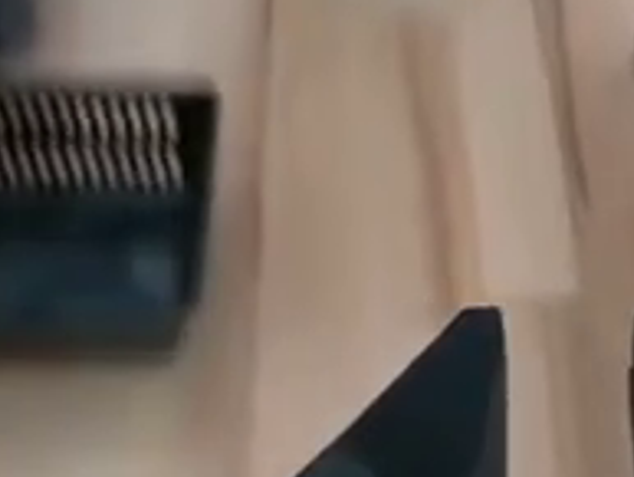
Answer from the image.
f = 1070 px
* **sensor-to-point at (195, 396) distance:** 16.5 inches
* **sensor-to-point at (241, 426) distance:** 16.2 inches
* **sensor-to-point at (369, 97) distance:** 20.1 inches
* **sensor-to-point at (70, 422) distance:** 16.3 inches
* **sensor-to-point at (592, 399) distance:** 16.3 inches
